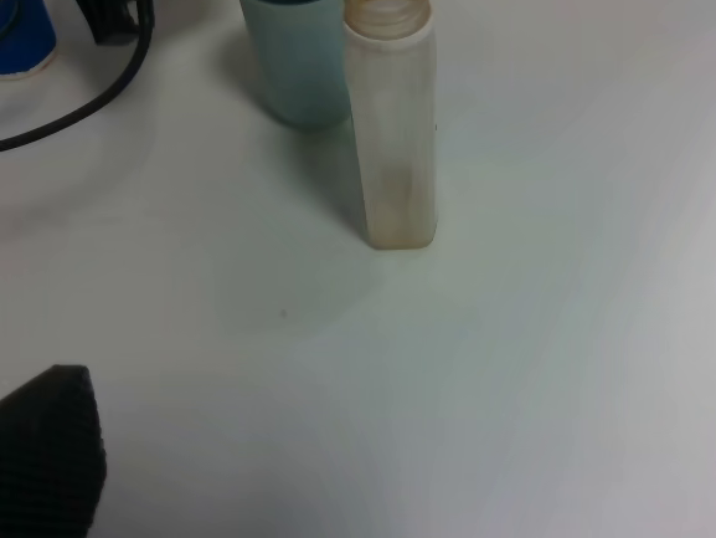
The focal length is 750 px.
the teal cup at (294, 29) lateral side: left
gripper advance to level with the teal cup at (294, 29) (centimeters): 32
